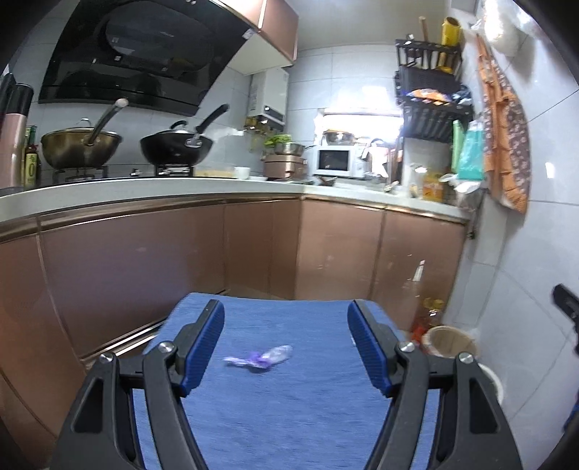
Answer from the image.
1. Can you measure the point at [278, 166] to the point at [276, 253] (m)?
0.727
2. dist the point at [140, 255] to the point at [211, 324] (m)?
0.481
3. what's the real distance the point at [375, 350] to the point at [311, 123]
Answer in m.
1.879
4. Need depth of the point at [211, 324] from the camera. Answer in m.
0.096
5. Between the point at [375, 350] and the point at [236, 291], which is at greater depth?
point at [236, 291]
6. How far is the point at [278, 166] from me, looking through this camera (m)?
1.489
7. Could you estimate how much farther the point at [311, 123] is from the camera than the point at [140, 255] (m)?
1.183
